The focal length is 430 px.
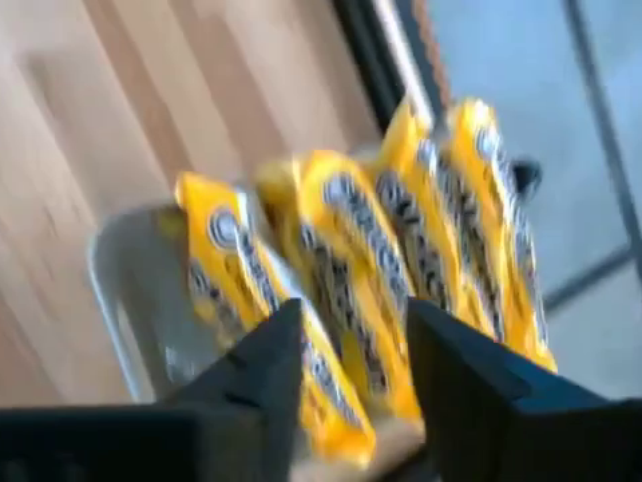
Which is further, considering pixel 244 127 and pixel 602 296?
pixel 602 296

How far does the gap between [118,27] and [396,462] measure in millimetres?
309

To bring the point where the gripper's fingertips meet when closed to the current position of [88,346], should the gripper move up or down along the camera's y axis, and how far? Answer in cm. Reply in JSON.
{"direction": "down", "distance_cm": 4.0}

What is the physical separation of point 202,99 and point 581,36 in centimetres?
138.3

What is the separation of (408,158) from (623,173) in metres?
1.478

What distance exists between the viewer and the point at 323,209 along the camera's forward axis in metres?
0.180

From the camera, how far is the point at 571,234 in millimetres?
1281

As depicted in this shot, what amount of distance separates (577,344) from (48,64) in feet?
4.842

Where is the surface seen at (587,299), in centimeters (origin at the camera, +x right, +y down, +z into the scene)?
(81.3, 17.7, 131.7)

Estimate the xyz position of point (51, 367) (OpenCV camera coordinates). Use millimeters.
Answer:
(-149, 70, 237)

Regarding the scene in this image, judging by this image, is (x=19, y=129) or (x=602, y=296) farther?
(x=602, y=296)

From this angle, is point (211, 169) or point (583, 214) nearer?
point (211, 169)

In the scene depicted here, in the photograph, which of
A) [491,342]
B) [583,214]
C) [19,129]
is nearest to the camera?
[491,342]

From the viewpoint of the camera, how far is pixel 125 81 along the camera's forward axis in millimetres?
242

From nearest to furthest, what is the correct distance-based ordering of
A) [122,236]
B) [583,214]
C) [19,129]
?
[122,236] < [19,129] < [583,214]

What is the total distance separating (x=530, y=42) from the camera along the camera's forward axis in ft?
3.884

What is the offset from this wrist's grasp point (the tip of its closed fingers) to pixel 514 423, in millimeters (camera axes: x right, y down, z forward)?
(16, 6, -51)

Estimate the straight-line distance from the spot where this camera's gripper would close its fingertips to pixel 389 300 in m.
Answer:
0.079

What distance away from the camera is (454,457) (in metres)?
0.078

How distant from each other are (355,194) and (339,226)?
1.6cm

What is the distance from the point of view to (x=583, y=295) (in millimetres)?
1310

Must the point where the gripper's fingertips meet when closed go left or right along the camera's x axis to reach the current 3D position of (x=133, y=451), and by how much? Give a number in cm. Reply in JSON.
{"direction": "left", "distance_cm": 2.6}

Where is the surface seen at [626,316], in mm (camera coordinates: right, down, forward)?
(976, 241, 1379)

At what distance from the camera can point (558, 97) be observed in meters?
1.233

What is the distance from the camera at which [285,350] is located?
7.6 centimetres

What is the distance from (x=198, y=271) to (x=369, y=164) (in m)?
0.088

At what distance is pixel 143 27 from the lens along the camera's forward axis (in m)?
0.244
